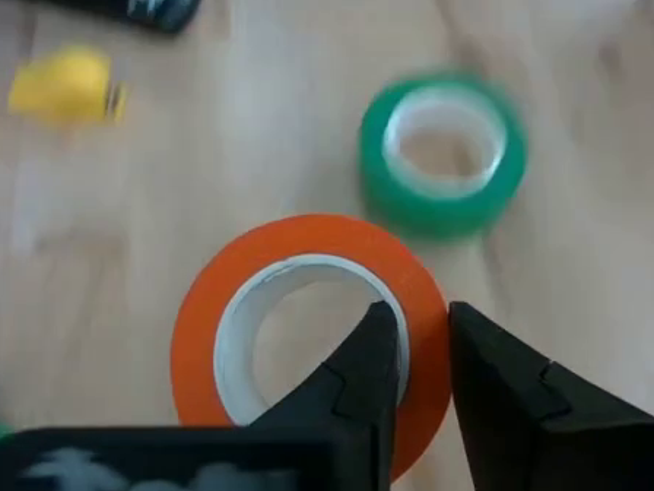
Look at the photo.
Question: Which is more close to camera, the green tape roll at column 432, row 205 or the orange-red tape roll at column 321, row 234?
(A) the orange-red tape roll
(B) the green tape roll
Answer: A

